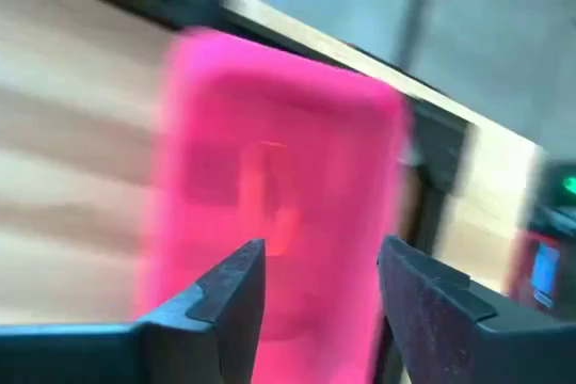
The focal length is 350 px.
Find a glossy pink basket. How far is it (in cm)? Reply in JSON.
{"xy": [283, 133], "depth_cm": 23.2}
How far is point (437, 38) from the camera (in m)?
1.34
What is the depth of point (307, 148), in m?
0.24
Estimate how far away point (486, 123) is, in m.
0.31
